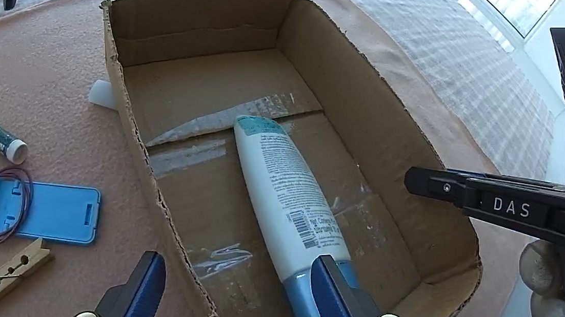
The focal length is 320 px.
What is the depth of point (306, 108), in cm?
26.4
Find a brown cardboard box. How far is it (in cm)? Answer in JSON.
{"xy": [339, 41], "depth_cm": 24.1}
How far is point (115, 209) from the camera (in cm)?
18.8
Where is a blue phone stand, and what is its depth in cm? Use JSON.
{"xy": [52, 215], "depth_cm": 17.2}
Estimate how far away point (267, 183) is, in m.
0.195
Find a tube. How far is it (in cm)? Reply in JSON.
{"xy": [288, 185], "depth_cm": 19.3}
